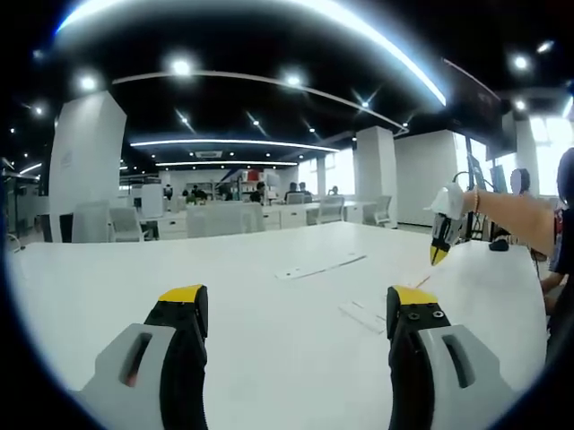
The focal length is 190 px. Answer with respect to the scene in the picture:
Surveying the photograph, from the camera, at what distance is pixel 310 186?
5.938 m

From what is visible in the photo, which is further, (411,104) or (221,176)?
(221,176)

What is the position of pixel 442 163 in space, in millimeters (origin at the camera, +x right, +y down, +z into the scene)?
(3910, -1376, 3802)

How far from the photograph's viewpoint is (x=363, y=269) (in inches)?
21.36

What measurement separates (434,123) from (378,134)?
1.750 m

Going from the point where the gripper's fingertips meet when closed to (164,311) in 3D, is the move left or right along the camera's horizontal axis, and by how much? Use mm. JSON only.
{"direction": "left", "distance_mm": 63}

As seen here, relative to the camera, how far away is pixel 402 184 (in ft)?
16.382

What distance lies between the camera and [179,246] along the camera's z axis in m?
0.906

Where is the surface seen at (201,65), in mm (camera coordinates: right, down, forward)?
(-1520, -2405, 2055)

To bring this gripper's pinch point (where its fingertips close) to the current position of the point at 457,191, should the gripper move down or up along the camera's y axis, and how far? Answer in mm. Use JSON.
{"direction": "up", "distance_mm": 102}

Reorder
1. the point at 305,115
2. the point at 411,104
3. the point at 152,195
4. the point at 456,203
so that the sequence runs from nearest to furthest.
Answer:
the point at 456,203 < the point at 152,195 < the point at 411,104 < the point at 305,115

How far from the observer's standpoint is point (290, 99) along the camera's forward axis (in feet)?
11.561

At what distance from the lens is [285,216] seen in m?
2.778

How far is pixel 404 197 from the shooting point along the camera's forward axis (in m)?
4.927

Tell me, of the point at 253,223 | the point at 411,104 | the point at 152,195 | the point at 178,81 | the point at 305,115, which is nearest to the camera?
the point at 253,223

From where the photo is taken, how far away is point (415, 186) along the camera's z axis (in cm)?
460.1

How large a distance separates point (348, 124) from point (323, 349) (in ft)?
17.173

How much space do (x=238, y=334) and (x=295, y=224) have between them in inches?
100.43

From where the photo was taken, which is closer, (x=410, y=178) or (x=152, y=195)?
(x=152, y=195)

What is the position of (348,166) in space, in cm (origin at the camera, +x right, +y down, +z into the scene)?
(171.1, -159.1, 587.1)

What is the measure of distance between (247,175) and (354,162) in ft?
10.832

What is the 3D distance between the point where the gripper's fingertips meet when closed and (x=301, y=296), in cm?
30.5

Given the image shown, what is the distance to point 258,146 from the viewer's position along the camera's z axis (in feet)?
18.192

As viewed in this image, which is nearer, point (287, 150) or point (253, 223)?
point (253, 223)

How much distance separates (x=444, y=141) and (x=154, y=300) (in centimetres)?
590.3

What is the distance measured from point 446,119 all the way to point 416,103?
1228mm

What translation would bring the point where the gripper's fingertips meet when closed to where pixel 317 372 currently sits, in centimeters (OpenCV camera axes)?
(3.0, 14.7, 5.2)
